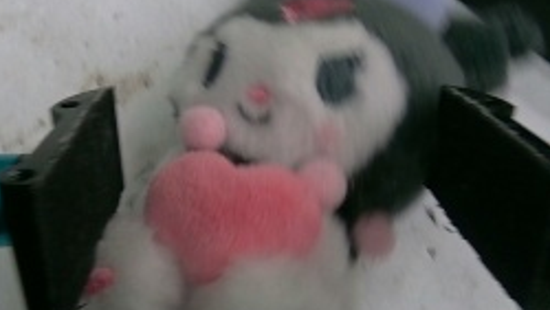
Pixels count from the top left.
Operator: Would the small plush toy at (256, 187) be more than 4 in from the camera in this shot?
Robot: no
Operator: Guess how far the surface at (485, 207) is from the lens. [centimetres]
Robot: The surface at (485, 207) sits about 8.9 cm away.
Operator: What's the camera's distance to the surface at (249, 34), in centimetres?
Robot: It's roughly 8.6 cm from the lens.
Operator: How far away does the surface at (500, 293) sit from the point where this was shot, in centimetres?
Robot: That's 14.1 cm.
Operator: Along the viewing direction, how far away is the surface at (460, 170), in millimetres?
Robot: 94 mm or so.
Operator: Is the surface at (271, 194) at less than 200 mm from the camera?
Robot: yes
